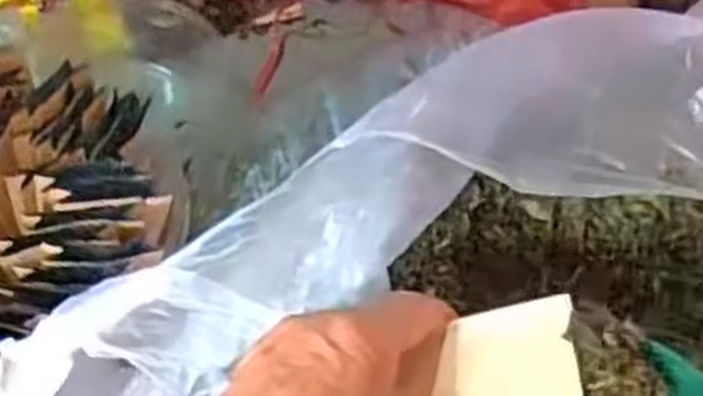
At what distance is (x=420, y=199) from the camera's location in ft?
1.46

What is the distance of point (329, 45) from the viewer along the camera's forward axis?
637mm

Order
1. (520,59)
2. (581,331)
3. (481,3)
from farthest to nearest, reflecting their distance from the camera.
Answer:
(481,3), (520,59), (581,331)

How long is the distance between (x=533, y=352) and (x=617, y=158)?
0.12 m

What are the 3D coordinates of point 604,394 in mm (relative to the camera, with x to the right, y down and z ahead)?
(87, 68, 356)

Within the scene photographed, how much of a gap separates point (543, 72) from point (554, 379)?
0.15m

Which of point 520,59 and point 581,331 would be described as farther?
point 520,59

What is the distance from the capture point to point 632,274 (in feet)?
1.59

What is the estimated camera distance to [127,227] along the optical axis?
1.375ft

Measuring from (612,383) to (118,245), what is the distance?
0.20 m

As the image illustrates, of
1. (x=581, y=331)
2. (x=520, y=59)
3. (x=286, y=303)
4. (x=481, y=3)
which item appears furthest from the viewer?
(x=481, y=3)

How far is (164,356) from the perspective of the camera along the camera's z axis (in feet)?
1.30

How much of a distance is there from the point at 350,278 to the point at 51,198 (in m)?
0.13

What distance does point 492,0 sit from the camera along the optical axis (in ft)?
2.16

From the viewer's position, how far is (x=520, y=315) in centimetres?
38.3

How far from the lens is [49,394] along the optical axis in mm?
386

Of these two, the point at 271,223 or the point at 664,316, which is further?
the point at 664,316

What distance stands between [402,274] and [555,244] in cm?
9.0

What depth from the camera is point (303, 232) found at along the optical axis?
0.41m

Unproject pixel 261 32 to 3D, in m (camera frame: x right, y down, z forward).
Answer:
(-0.058, -0.107, 0.641)

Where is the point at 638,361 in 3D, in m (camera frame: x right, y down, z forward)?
(0.099, 0.057, 0.359)

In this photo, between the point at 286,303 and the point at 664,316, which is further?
the point at 664,316

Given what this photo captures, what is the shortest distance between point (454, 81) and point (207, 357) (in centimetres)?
15.8
